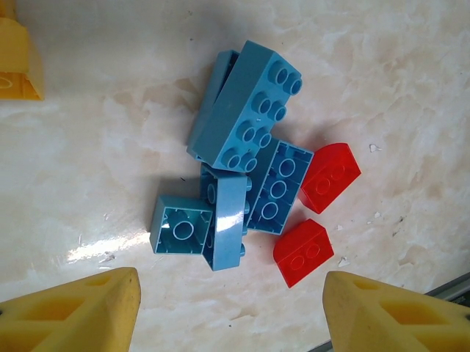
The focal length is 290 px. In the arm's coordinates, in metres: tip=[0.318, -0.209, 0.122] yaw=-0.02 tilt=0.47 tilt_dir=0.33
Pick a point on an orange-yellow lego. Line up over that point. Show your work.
Orange-yellow lego: at (15, 61)
Spot straight below the gripper: (160, 186)
Error right in the image ≈ -0.059 m
Error up in the image ≈ 0.071 m
Image right, in the arm's axes = (cos(yaw), sin(yaw)) = (cos(-0.02), sin(-0.02)) = (1.000, -0.020)
Image up, in the arm's axes = (-sin(yaw), cos(yaw)) = (0.020, 1.000)
Move = error right × image right + error up × image up = -0.059 × (1.000, -0.020) + 0.071 × (0.020, 1.000) = (-0.058, 0.072) m
New position = tip + move = (0.318, -0.209) + (-0.058, 0.072) = (0.260, -0.137) m
Length of the move = √((-0.058)² + 0.072²) = 0.092 m
Already lined up (within 0.02 m)? 0.092 ≥ 0.02, so no
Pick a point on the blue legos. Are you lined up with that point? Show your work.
Blue legos: at (246, 125)
Spot straight below the gripper: (160, 186)
Error right in the image ≈ 0.035 m
Error up in the image ≈ 0.043 m
Image right, in the arm's axes = (cos(yaw), sin(yaw)) = (cos(-0.02), sin(-0.02)) = (1.000, -0.020)
Image up, in the arm's axes = (-sin(yaw), cos(yaw)) = (0.020, 1.000)
Move = error right × image right + error up × image up = 0.035 × (1.000, -0.020) + 0.043 × (0.020, 1.000) = (0.036, 0.042) m
New position = tip + move = (0.318, -0.209) + (0.036, 0.042) = (0.354, -0.167) m
Length of the move = √(0.036² + 0.042²) = 0.055 m
Lined up (within 0.02 m)? 0.055 ≥ 0.02, so no
